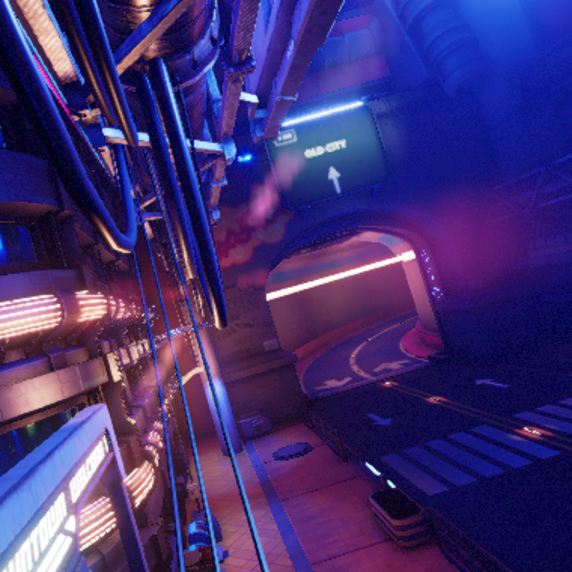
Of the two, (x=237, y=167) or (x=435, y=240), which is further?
(x=435, y=240)

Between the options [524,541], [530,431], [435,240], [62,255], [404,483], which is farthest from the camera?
[435,240]

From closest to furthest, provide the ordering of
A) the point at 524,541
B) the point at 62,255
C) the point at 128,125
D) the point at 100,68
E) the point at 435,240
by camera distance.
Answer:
1. the point at 100,68
2. the point at 128,125
3. the point at 62,255
4. the point at 524,541
5. the point at 435,240

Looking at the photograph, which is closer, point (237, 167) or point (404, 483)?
point (404, 483)

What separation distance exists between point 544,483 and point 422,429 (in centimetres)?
777

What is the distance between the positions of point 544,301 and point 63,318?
105 ft

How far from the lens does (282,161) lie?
105 ft

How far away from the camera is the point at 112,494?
579cm

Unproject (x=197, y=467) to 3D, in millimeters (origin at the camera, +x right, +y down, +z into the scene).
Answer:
(-684, 1374, 3583)

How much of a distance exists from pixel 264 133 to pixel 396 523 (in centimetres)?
1179

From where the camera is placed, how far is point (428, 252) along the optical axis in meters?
37.9

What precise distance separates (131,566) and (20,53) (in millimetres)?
6103

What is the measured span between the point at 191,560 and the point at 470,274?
27.8m

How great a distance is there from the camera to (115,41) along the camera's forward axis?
501 centimetres

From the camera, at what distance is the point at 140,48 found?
4350mm

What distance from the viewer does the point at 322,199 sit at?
32.4 meters

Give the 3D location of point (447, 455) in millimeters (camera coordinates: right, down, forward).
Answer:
(6315, 6837, 20722)

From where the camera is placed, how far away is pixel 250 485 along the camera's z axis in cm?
2181

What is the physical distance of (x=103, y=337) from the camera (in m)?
15.6

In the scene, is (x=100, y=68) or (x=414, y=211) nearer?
(x=100, y=68)

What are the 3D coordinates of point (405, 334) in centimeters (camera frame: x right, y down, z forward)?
(1227, 522, 5417)

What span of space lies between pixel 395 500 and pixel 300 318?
45.6 m

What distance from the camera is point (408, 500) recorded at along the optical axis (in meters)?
15.6
